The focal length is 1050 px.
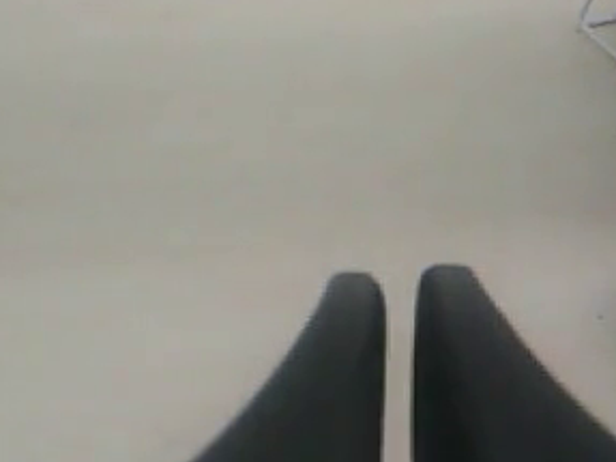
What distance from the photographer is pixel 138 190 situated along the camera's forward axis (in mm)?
471

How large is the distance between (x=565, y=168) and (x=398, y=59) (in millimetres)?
124

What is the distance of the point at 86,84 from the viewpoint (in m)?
0.543

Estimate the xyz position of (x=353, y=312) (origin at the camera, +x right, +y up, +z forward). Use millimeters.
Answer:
(4, -8, 105)

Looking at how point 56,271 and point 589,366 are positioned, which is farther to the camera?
point 56,271

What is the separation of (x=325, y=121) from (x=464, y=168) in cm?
7.5

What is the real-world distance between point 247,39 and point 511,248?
0.218 meters

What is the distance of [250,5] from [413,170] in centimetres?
18.9

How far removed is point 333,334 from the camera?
105 millimetres

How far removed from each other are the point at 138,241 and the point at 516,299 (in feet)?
0.511

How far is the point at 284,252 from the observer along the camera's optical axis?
1.423ft

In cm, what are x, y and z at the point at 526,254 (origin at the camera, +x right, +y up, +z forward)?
(8.8, -1.0, 42.3)

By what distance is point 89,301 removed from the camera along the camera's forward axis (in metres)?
0.419

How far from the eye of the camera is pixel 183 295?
0.417 meters

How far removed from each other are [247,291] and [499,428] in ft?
1.101

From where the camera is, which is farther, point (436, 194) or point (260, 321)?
point (436, 194)

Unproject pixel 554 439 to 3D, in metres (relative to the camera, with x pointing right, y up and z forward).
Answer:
(0.019, -0.016, 0.082)

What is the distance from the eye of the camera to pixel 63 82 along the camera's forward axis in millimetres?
546

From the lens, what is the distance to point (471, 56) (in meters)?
0.547

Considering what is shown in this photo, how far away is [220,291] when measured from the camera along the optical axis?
1.372 feet

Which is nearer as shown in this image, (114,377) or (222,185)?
(114,377)
